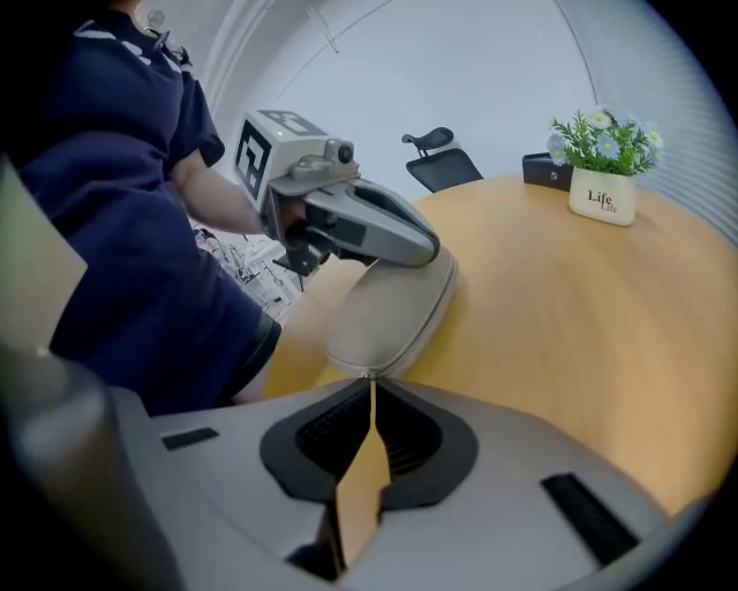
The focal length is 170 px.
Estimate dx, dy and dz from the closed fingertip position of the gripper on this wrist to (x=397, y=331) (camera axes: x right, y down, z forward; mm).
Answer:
(24, -26, 9)

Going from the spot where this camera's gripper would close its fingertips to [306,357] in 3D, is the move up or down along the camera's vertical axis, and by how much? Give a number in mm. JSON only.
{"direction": "down", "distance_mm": 29}

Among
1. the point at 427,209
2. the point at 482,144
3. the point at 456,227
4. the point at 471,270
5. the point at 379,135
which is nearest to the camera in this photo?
the point at 471,270

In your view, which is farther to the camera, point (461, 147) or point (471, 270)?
point (461, 147)

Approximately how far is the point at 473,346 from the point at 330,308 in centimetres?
20.5

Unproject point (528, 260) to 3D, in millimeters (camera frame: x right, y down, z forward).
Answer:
(183, -36, 162)

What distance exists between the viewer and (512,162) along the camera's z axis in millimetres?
770

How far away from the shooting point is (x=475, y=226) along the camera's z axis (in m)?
0.273

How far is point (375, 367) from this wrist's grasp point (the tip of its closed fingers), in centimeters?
1.0

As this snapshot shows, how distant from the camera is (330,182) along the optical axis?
0.432ft

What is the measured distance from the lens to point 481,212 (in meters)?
0.311

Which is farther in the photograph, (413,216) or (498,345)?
(413,216)

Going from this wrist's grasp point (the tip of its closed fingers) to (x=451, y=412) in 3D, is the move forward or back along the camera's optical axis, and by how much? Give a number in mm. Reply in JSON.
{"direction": "back", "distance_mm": 47}

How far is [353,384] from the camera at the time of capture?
0.096 metres

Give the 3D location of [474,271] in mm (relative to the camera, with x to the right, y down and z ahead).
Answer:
(121, -23, 188)

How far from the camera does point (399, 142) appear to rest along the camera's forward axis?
1066 mm

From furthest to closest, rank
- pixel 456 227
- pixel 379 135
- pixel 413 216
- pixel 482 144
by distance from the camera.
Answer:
pixel 379 135, pixel 482 144, pixel 456 227, pixel 413 216

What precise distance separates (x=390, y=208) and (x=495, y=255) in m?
0.150

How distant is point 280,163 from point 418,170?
100.7cm

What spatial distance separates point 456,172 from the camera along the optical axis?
2.948 ft

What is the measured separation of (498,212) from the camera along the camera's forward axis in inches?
11.13

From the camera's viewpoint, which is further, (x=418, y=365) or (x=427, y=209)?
(x=427, y=209)

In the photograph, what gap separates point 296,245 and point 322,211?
54 mm

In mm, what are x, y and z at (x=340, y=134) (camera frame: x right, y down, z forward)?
(-274, -1378, 1212)

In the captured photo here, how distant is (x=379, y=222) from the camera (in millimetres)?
120

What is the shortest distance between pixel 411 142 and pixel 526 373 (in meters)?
1.216

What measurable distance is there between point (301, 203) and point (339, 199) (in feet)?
0.106
